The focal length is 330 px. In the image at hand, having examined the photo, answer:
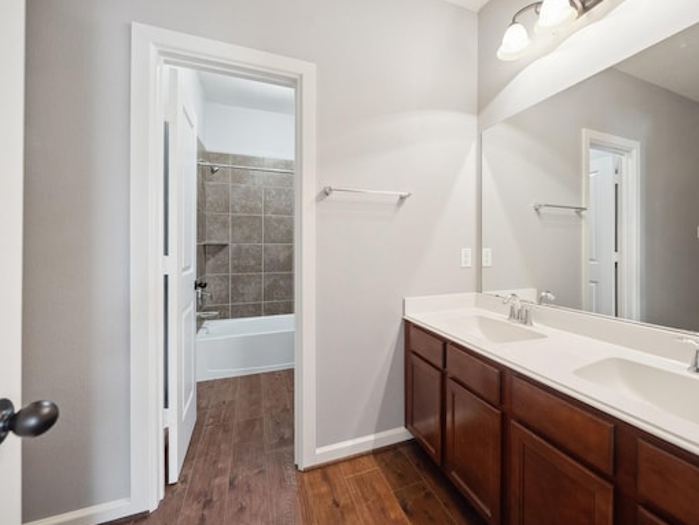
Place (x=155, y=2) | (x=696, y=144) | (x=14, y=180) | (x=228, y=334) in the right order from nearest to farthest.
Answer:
(x=14, y=180), (x=696, y=144), (x=155, y=2), (x=228, y=334)

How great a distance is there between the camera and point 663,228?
1137mm

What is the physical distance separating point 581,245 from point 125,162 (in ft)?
6.91

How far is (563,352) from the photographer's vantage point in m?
1.18

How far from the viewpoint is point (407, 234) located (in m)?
1.91

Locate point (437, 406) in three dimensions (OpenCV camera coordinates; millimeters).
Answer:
(447, 708, 1596)

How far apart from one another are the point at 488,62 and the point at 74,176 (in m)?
2.21

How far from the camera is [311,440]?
5.81 feet

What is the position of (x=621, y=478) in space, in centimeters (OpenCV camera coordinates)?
(69, 54, 77)

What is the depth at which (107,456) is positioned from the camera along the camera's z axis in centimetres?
152

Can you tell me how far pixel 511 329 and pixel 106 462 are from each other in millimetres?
1910

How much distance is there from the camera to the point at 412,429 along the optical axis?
186 centimetres

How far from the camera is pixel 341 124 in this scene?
1.75 meters

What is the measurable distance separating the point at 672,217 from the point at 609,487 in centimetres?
98

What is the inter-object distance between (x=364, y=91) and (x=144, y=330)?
160 cm

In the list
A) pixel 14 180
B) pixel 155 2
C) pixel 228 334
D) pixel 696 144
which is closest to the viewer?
pixel 14 180

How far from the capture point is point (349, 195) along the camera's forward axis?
178cm

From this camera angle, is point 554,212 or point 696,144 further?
point 554,212

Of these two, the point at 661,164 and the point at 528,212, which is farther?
the point at 528,212

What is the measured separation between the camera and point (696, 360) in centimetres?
92

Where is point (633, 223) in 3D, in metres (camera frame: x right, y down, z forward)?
(1.20, -0.16, 1.25)

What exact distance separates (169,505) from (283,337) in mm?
1689

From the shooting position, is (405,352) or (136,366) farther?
(405,352)
